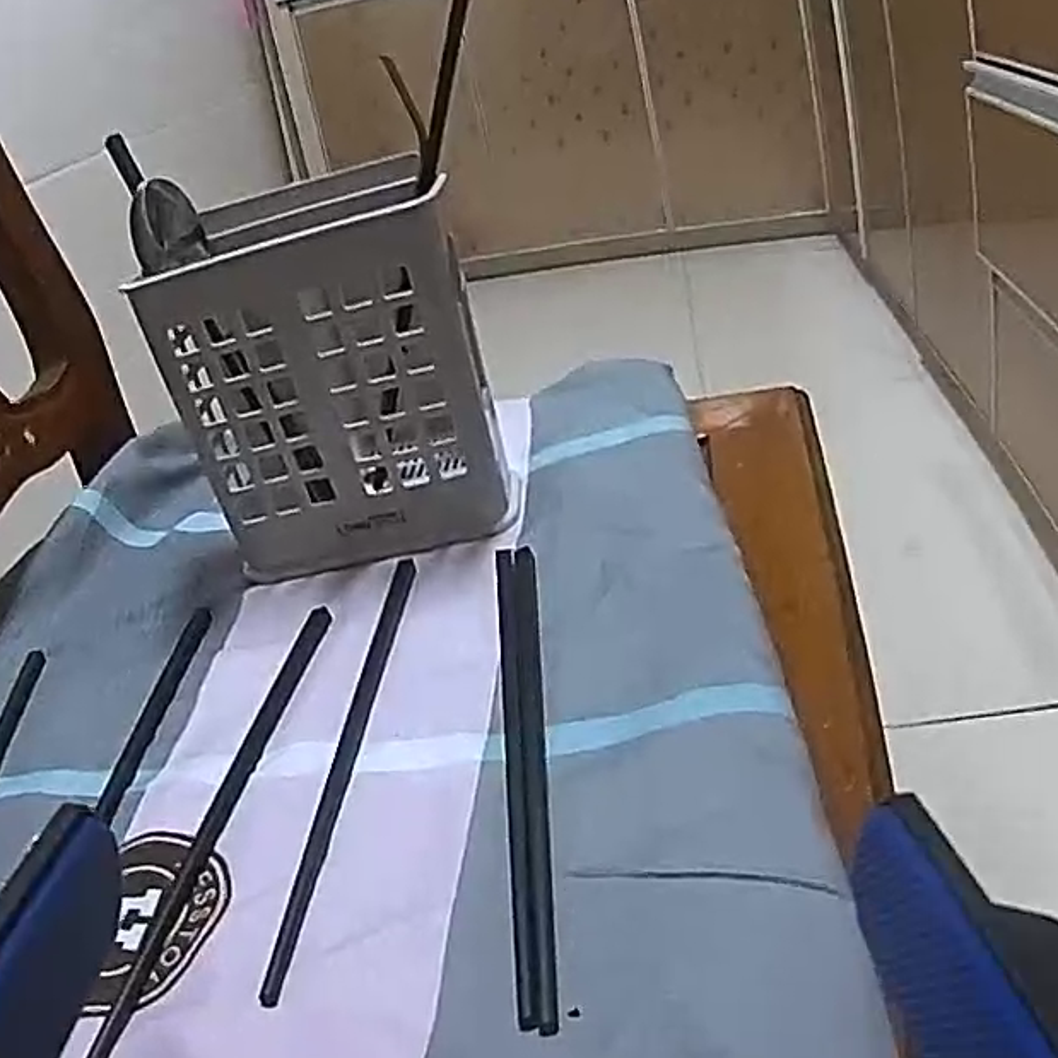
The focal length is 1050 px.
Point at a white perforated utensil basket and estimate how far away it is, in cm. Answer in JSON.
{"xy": [317, 352], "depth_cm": 43.7}
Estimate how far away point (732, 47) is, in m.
2.084
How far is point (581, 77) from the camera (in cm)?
216.9
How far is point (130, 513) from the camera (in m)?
0.576
